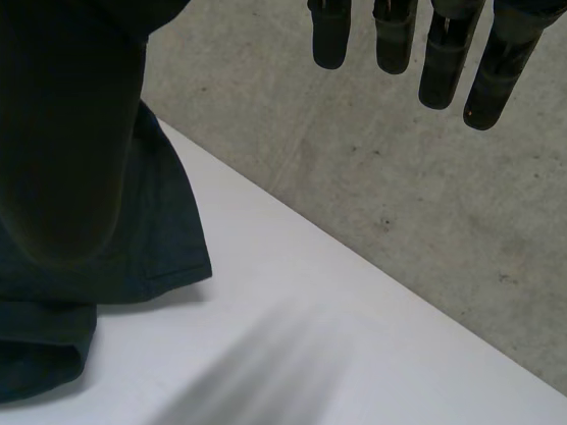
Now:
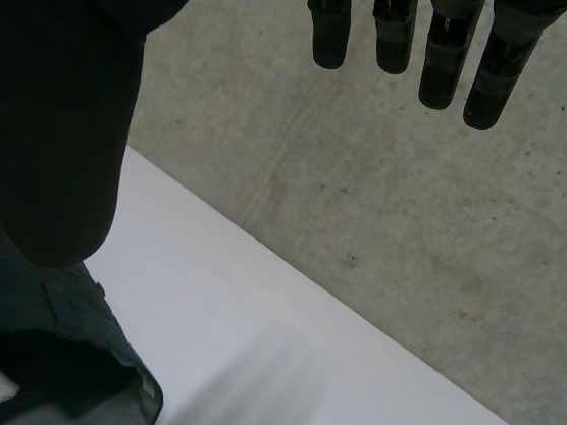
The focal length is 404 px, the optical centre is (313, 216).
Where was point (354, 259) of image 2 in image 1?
[388, 223]
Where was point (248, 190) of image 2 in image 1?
[277, 156]
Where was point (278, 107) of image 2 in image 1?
[306, 68]
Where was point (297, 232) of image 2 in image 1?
[329, 198]
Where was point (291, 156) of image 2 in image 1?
[320, 119]
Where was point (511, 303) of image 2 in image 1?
[555, 263]
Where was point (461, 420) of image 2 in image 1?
[503, 382]
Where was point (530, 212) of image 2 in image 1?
out of view
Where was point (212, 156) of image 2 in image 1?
[240, 123]
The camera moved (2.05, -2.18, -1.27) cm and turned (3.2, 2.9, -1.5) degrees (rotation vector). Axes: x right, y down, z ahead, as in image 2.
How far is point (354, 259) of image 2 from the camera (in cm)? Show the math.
In image 1: (388, 223)
Lens distortion: small
Corrected for the turn = (388, 223) rotated by (-3.2, -2.9, 1.5) degrees = (367, 247)
Disparity in x = 367 − 354 = 13 px
Pixels from centre = 367 − 313 = 54 px
Depth = (focal length × move right − pixels from centre × move ahead) ÷ disparity = (404 × 2.05 − 54 × (-1.27)) ÷ 13 = (828.2 − (-68.58)) ÷ 13 = 896.78 ÷ 13 = 69.0 cm
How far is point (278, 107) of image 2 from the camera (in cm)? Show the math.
In image 1: (306, 68)
Lens distortion: small
Corrected for the turn = (306, 68) rotated by (-3.2, -2.9, 1.5) degrees = (289, 92)
Disparity in y = 92 − 107 = -15 px
Pixels from centre = 92 − 216 = -124 px
Depth = (focal length × move down − pixels from centre × move ahead) ÷ disparity = (404 × (-2.18) − (-124) × (-1.27)) ÷ (-15) = (-880.72 − 157.48) ÷ (-15) = -1038.2 ÷ (-15) = 69.2 cm
